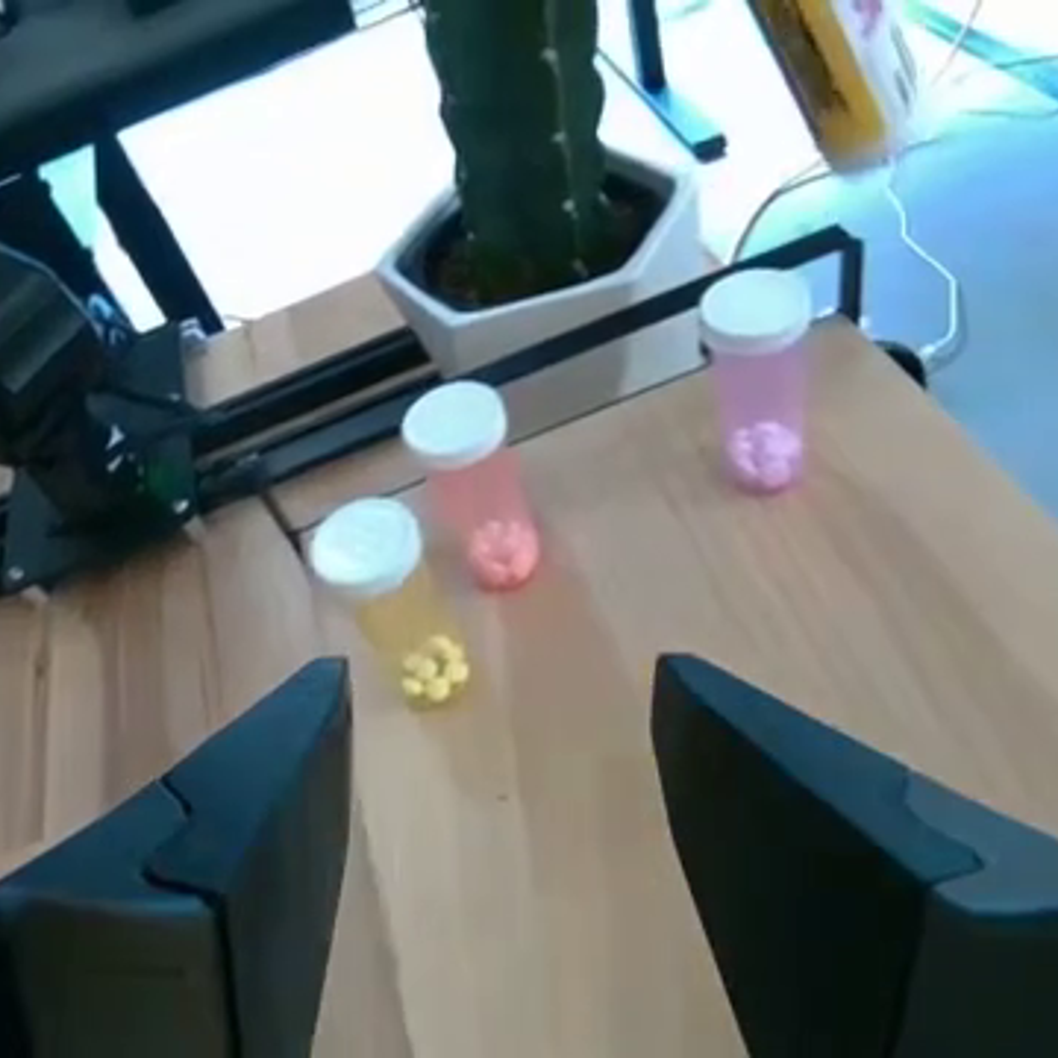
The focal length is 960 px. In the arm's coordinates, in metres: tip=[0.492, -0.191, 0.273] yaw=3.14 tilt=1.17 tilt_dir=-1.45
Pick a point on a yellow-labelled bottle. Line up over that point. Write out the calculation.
Yellow-labelled bottle: at (365, 545)
Spot straight below the gripper: (657, 1043)
Error right in the picture ≈ -0.045 m
Error up in the picture ≈ 0.095 m
Picture right, in the arm's axes = (cos(yaw), sin(yaw)) = (cos(3.14), sin(3.14)) = (-1.000, 0.002)
Picture up, in the arm's axes = (-sin(yaw), cos(yaw)) = (-0.002, -1.000)
Move = error right * picture right + error up * picture up = -0.045 * (-1.000, 0.002) + 0.095 * (-0.002, -1.000) = (0.045, -0.095) m
New position = tip + move = (0.492, -0.191) + (0.045, -0.095) = (0.537, -0.286) m
Length of the move = sqrt(0.045^2 + (-0.095)^2) = 0.105 m
Lined up before moving (within 0.02 m)? 0.105 >= 0.02, so no
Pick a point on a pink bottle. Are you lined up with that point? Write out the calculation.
Pink bottle: at (456, 415)
Spot straight below the gripper: (657, 1043)
Error right in the picture ≈ -0.021 m
Error up in the picture ≈ 0.133 m
Picture right, in the arm's axes = (cos(yaw), sin(yaw)) = (cos(3.14), sin(3.14)) = (-1.000, 0.002)
Picture up, in the arm's axes = (-sin(yaw), cos(yaw)) = (-0.002, -1.000)
Move = error right * picture right + error up * picture up = -0.021 * (-1.000, 0.002) + 0.133 * (-0.002, -1.000) = (0.021, -0.133) m
New position = tip + move = (0.492, -0.191) + (0.021, -0.133) = (0.513, -0.324) m
Length of the move = sqrt(0.021^2 + (-0.133)^2) = 0.135 m
Lined up (within 0.02 m)? 0.135 >= 0.02, so no
